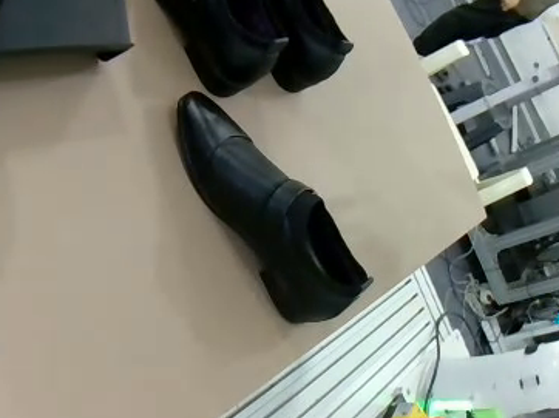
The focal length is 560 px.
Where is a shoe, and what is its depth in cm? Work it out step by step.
Location: (312, 276)
Opposite edges: (189, 93), (339, 312)
Size in the image = sqrt((339 - 189)^2 + (312 - 93)^2) = 265 px
Actual size ≈ 27.1 cm
Distance from the camera = focal length * actual size / size in the image = 560 * 27.1 / 265 = 57.3 cm
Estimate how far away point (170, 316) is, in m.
0.50
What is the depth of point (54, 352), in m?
0.42
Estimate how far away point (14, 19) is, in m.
0.37
